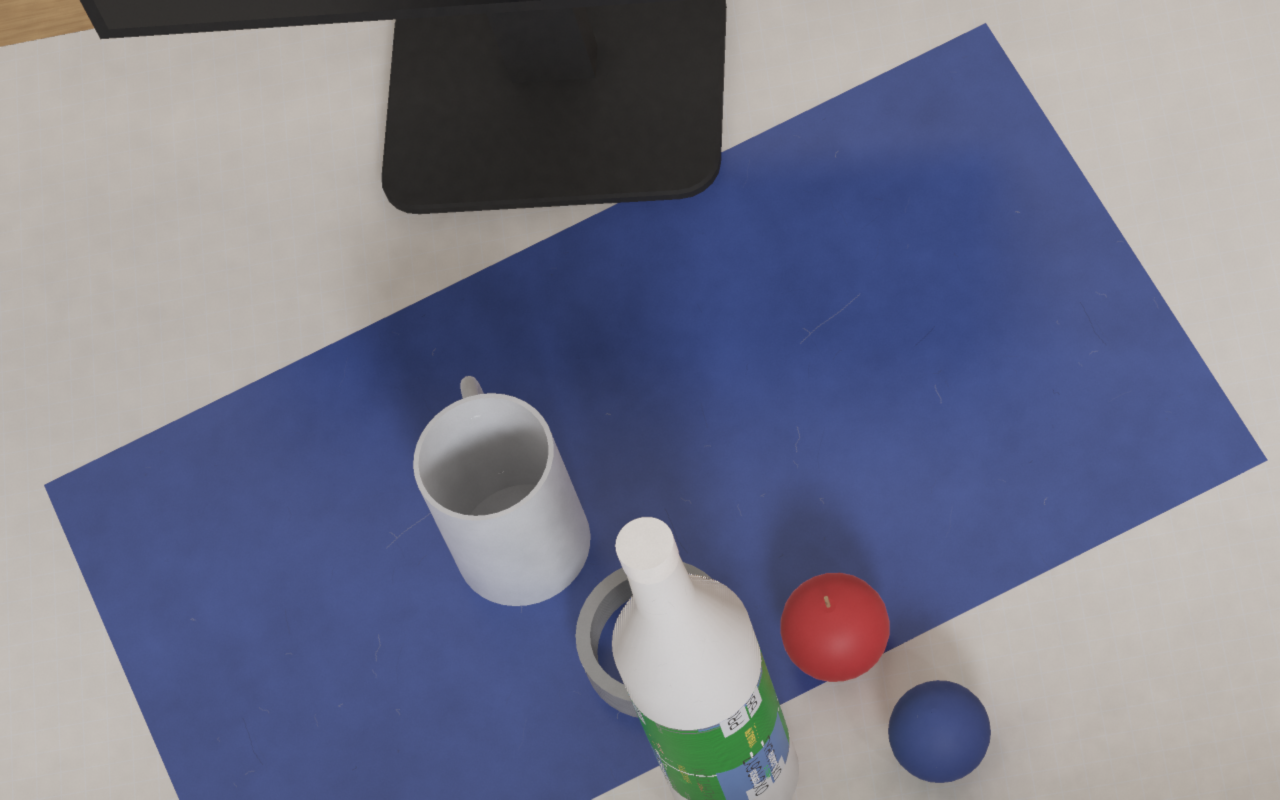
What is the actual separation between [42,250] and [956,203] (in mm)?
595

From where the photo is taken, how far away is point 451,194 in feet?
7.86

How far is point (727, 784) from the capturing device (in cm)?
210.0

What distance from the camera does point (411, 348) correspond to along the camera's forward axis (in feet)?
7.73

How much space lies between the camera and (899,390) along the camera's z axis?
7.486ft

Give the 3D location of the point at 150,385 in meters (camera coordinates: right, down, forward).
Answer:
(-0.310, -0.009, 2.378)

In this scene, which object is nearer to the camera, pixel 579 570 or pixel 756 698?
pixel 756 698

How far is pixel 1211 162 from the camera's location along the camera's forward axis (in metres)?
2.32

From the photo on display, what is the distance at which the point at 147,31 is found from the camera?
2.38 m

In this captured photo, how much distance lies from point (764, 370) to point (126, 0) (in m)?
0.46

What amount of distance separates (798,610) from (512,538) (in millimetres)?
171

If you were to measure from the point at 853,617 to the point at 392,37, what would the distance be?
0.56 m

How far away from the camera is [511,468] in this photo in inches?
89.50

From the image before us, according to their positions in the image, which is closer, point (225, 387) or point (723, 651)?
point (723, 651)

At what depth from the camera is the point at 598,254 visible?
7.763 ft

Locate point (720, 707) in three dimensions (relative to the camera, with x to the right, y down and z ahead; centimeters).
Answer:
(4.3, 16.5, 201.8)
